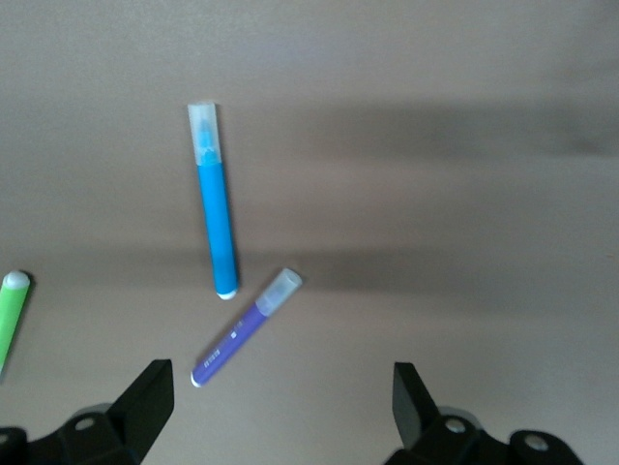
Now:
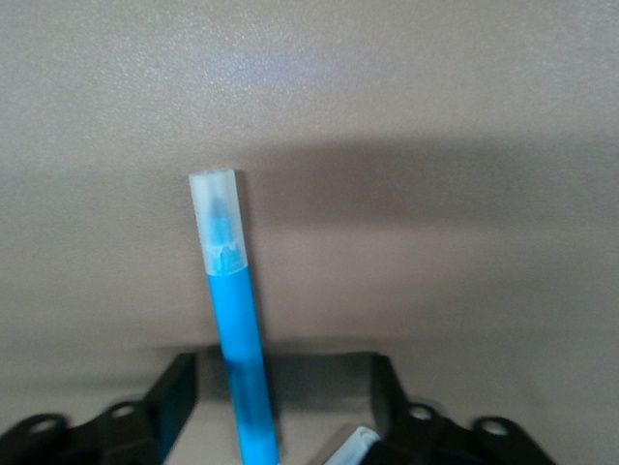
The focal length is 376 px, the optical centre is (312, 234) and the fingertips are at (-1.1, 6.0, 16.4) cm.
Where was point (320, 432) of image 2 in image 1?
[263, 275]
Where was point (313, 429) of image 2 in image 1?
[260, 274]
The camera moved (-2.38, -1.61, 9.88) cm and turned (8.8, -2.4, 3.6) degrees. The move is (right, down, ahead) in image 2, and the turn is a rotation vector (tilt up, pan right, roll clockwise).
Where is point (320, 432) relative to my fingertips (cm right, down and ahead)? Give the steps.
In image 1: (263, 275)
Lens distortion: small
Without the rotation = (263, 275) rotated by (-8.8, 2.4, -3.6) degrees = (282, 337)
Disparity in y = 337 - 432 = -95 px
Pixels from centre = 337 - 234 = 103 px
Depth = (focal length * move down - pixels from centre * move ahead) / disparity = (376 * (-1.61) - 103 * 9.88) / (-95) = (-605.36 - 1017.64) / (-95) = -1623 / (-95) = 17.1 cm
Right of the camera = (x - centre x) * depth / focal length = (320 - 312) * 17.1 / 376 = 0.4 cm
Down from the camera = (y - centre y) * depth / focal length = (432 - 234) * 17.1 / 376 = 9.0 cm
From the fingertips = (right, down, depth) - fingertips = (0.4, 9.0, 17.1) - (-1.1, 6.0, 16.4) = (1.5, 3.0, 0.7) cm
Between the fingers? no
